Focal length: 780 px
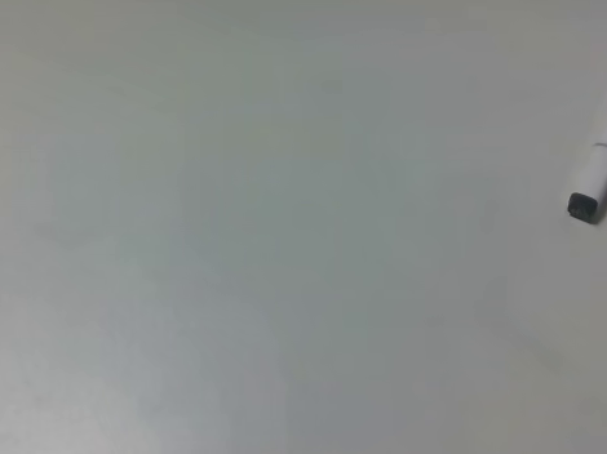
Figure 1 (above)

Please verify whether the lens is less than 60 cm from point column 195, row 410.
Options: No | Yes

Yes

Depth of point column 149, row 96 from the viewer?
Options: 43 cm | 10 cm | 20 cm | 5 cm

43 cm

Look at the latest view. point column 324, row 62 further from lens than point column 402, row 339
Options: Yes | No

Yes

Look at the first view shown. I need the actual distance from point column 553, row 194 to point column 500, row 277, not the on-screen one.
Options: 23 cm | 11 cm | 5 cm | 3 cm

5 cm

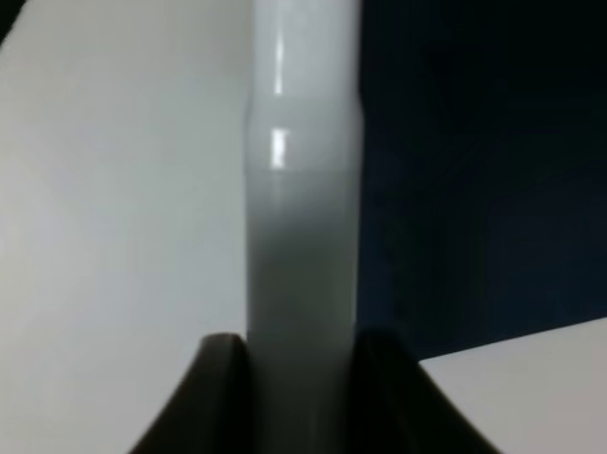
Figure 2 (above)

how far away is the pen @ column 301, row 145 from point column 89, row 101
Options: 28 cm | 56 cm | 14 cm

14 cm

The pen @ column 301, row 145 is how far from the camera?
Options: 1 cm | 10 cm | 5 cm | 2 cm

10 cm

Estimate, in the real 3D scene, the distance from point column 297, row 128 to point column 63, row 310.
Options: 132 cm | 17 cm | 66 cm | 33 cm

17 cm

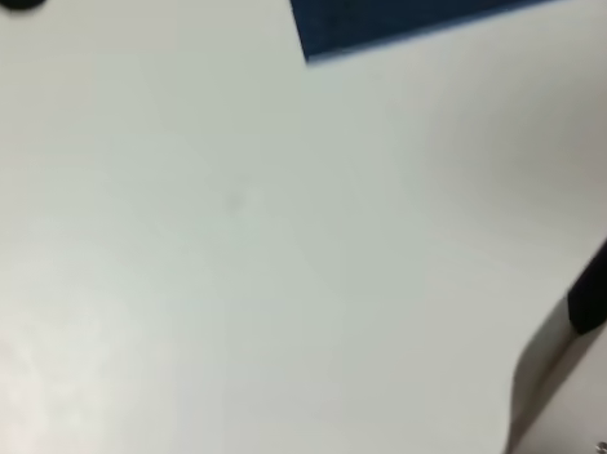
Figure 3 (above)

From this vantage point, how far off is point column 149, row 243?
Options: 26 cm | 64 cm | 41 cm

41 cm

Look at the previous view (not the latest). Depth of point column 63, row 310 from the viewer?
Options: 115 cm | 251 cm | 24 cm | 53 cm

24 cm

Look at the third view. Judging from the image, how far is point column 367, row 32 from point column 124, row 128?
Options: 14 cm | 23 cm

14 cm

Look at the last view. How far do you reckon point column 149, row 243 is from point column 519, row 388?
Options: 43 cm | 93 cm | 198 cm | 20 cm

20 cm

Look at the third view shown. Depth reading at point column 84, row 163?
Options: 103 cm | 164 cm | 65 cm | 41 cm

41 cm

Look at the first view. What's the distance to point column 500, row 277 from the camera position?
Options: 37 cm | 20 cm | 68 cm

37 cm

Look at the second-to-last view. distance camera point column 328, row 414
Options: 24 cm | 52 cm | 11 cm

11 cm

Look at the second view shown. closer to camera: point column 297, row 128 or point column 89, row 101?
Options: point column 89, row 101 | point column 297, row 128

point column 297, row 128

